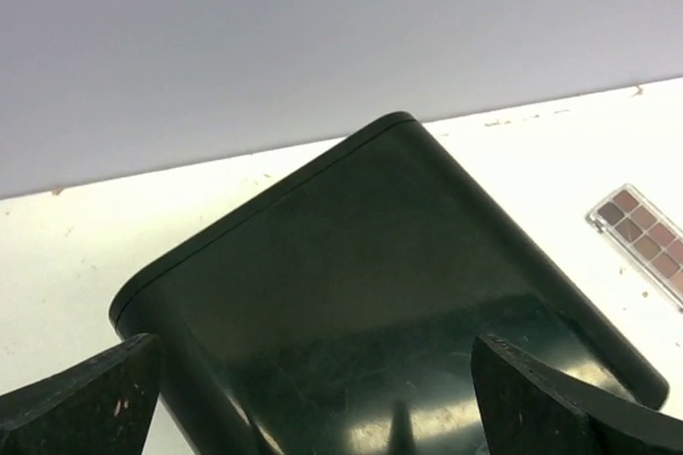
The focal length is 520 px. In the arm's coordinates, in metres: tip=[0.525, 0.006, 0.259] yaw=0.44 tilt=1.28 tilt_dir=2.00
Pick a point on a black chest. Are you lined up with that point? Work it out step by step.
Black chest: at (399, 324)
Going straight down, the gripper lands at: (317, 396)
Gap right in the picture ≈ 0.035 m
Gap up in the picture ≈ 0.031 m
Picture right, in the arm's axes = (cos(yaw), sin(yaw)) = (cos(0.44), sin(0.44)) = (0.905, 0.426)
Picture up, in the arm's axes = (-sin(yaw), cos(yaw)) = (-0.426, 0.905)
Move = gap right * picture right + gap up * picture up = 0.035 * (0.905, 0.426) + 0.031 * (-0.426, 0.905) = (0.018, 0.043) m
Target = tip + move = (0.525, 0.006) + (0.018, 0.043) = (0.543, 0.049) m
Length of the move = sqrt(0.018^2 + 0.043^2) = 0.047 m
Lined up (within 0.02 m)? 0.047 >= 0.02, so no
